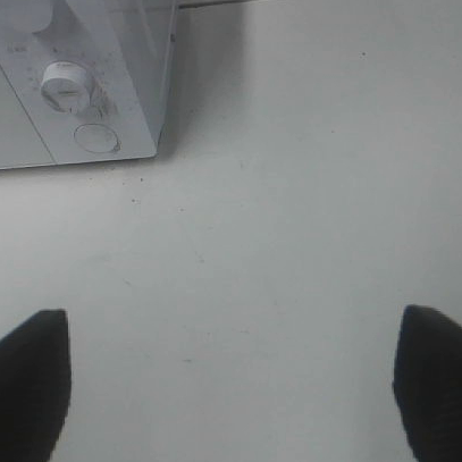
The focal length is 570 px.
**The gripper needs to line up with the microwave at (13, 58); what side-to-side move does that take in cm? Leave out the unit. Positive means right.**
-15.2

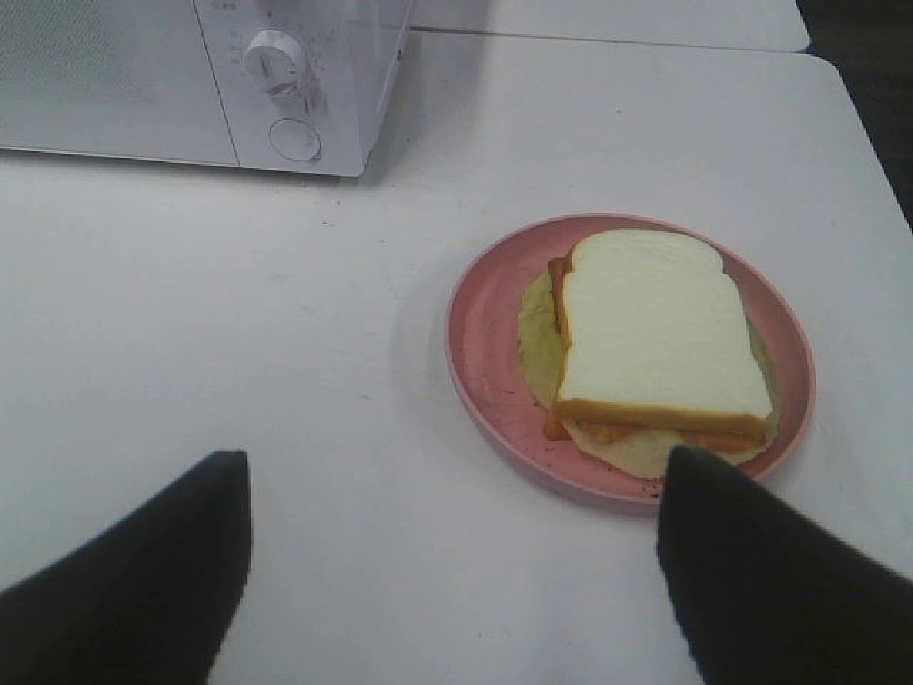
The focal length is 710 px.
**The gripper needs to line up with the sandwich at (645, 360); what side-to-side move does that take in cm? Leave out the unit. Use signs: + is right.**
10.5

